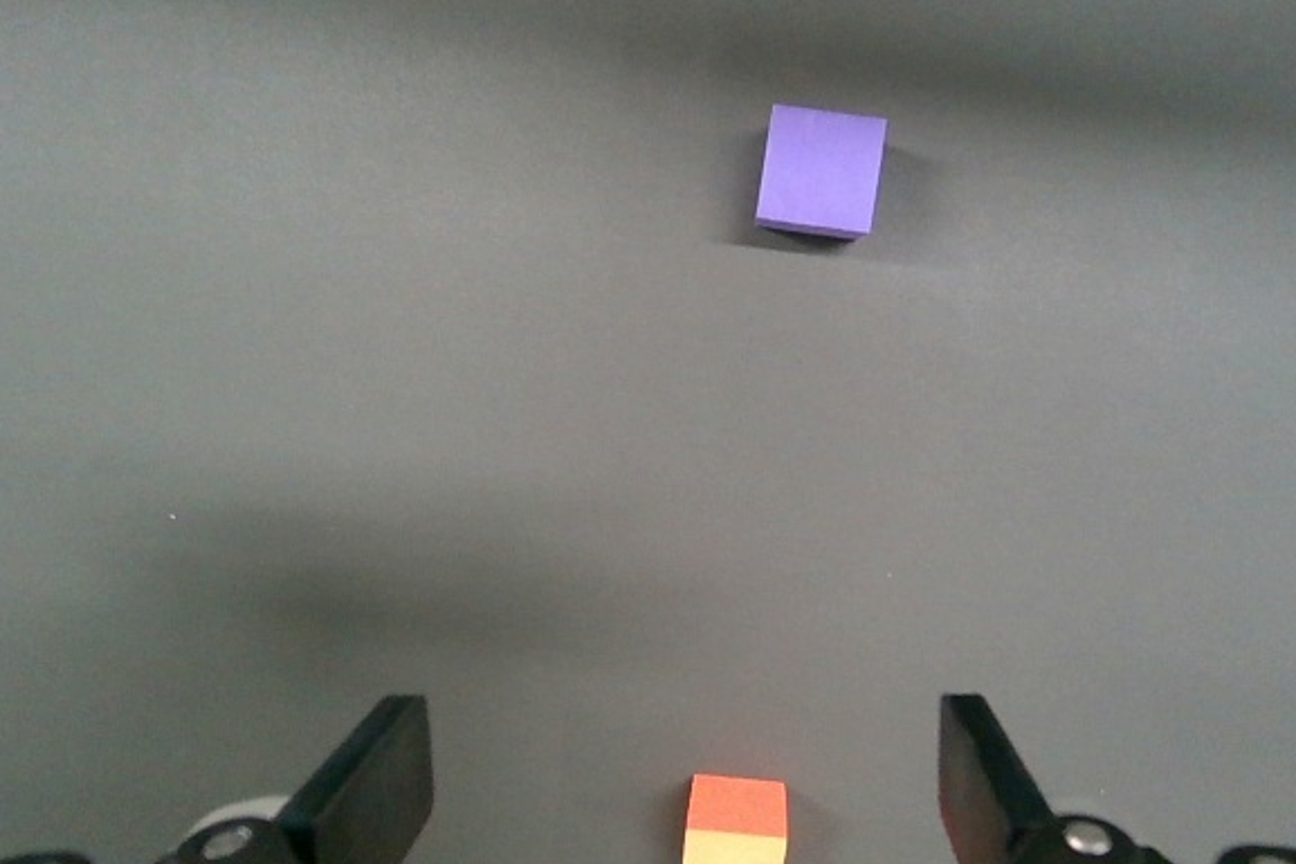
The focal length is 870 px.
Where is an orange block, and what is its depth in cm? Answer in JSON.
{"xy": [735, 831], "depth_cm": 51.2}
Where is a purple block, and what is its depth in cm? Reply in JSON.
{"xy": [825, 155], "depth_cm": 45.3}
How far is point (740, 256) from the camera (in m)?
0.523
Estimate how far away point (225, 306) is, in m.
0.541
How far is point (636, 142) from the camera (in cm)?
51.7
